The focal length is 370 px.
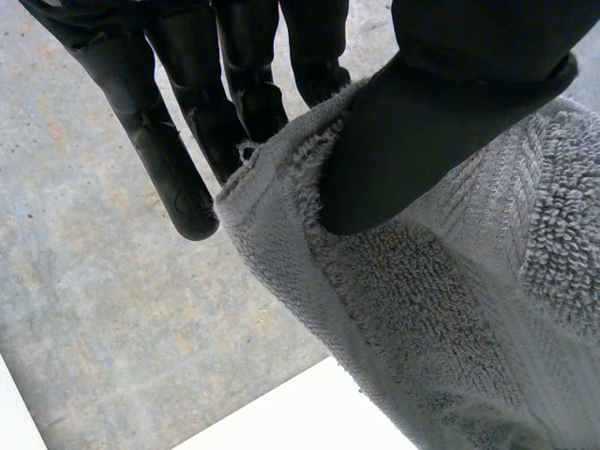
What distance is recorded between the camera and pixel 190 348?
25.79 inches

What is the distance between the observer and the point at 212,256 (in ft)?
2.223

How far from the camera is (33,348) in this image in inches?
23.96

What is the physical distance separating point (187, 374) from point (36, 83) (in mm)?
581

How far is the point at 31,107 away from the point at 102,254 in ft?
0.946

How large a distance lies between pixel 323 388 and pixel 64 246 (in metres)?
0.505

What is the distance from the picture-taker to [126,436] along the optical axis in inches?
24.49

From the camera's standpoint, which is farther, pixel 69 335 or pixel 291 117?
pixel 291 117

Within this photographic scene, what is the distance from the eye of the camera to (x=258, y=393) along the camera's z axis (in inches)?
26.26

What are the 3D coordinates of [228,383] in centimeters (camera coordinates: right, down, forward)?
(-13.1, 28.1, 66.1)

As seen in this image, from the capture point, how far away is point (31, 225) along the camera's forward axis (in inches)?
24.61

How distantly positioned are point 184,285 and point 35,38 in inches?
20.29

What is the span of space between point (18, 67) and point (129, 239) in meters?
0.361

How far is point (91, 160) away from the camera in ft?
2.141

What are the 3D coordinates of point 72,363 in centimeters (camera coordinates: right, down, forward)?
(-38.7, 22.9, 61.7)

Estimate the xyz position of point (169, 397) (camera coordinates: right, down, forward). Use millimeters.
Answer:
(-231, 298, 641)

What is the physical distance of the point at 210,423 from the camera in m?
0.646

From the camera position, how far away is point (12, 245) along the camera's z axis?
617 millimetres

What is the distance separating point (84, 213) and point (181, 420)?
0.402 m

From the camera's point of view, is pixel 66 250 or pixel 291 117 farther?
pixel 291 117
